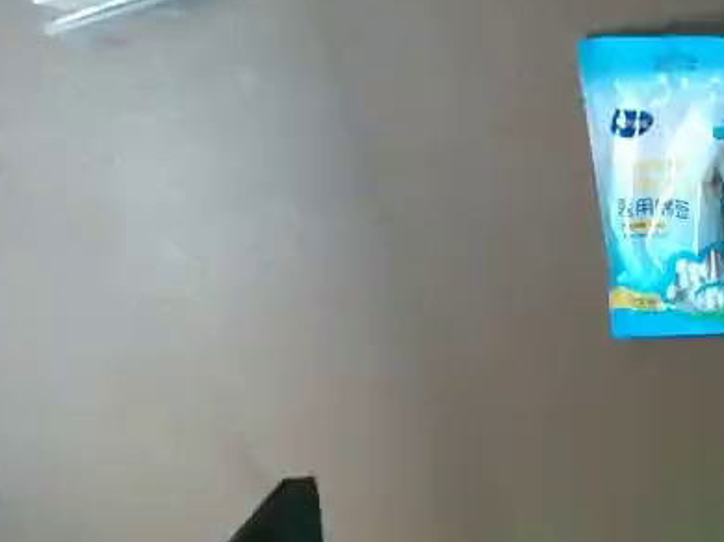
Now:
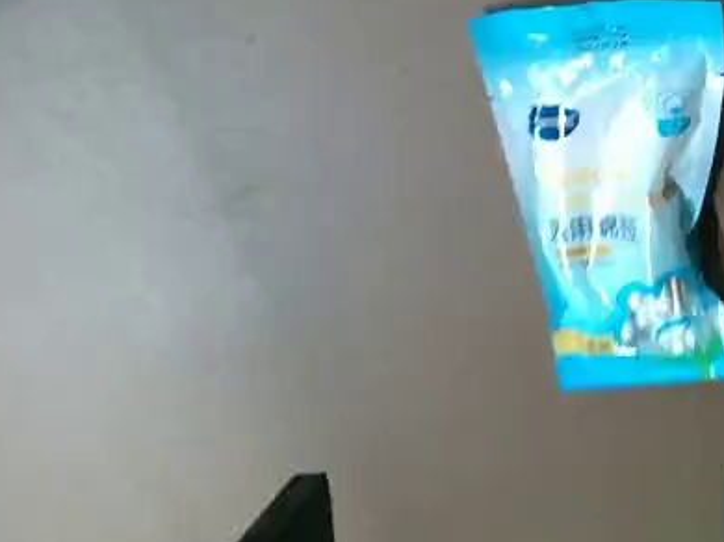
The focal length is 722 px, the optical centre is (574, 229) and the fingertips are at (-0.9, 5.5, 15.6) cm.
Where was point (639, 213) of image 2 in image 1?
[691, 197]
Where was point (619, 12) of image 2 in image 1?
[691, 44]
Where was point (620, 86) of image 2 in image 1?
[687, 99]
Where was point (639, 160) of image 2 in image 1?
[696, 157]
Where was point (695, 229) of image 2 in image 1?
out of view
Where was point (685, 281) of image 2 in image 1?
[722, 252]
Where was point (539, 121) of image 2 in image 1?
[620, 122]
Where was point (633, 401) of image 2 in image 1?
[669, 348]
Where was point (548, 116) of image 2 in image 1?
[628, 118]
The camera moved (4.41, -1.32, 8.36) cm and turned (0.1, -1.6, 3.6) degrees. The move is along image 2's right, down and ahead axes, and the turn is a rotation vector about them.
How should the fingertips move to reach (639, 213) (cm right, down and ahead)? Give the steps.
Same point in image 1: (691, 197)
Lens distortion: small
With the camera's turn undone = (691, 197) rotated by (-0.1, 1.6, -3.6) degrees = (710, 190)
Shift in x = 710 − 639 = 71 px
Pixels from centre = 710 − 574 = 136 px
Depth = (focal length × move right − pixels from centre × move ahead) / shift = (722 × 4.41 − 136 × 8.36) / 71 = (3184.02 − 1136.96) / 71 = 2047.06 / 71 = 28.8 cm
Right of the camera = (x − centre x) × depth / focal length = (639 − 574) × 28.8 / 722 = 2.6 cm
Down from the camera = (y − centre y) × depth / focal length = (213 − 229) × 28.8 / 722 = -0.6 cm
Offset = (right, down, depth) − fingertips = (2.6, -0.6, 28.8) − (-0.9, 5.5, 15.6) = (3.5, -6.1, 13.2) cm
Between the fingers? no
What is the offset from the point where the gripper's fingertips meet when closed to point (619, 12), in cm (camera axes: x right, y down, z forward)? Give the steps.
Same point in image 1: (691, 44)
Lens distortion: small
With the camera's turn undone = (691, 44) rotated by (-0.1, 1.6, -3.6) degrees = (700, 37)
Shift in x = 700 − 619 = 81 px
Pixels from centre = 700 − 574 = 126 px
Depth = (focal length × move right − pixels from centre × move ahead) / shift = (722 × 4.41 − 126 × 8.36) / 81 = (3184.02 − 1053.36) / 81 = 2130.66 / 81 = 26.3 cm
Right of the camera = (x − centre x) × depth / focal length = (619 − 574) × 26.3 / 722 = 1.6 cm
Down from the camera = (y − centre y) × depth / focal length = (12 − 229) × 26.3 / 722 = -7.9 cm
Offset = (right, down, depth) − fingertips = (1.6, -7.9, 26.3) − (-0.9, 5.5, 15.6) = (2.5, -13.4, 10.7) cm
Between the fingers? no
